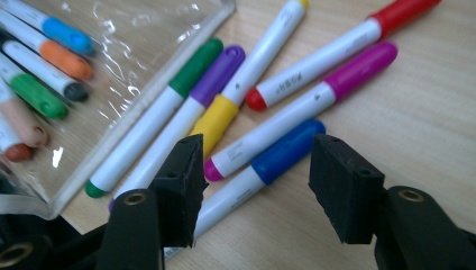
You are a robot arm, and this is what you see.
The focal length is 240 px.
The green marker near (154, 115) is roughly 15 mm across.
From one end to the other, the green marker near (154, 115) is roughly 134 mm.
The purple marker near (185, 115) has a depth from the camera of 156 mm.
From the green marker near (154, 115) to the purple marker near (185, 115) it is 23 mm.
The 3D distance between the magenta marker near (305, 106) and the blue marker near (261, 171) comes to 46 mm.
